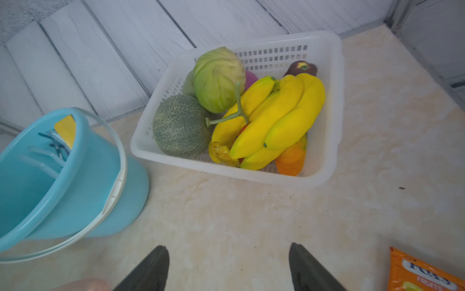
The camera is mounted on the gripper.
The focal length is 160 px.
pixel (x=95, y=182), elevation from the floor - 134 mm
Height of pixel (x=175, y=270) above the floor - 0 mm
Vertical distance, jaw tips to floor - 201 mm
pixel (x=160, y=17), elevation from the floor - 157 mm
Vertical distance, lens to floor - 305 mm
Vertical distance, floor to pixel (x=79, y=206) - 136 mm
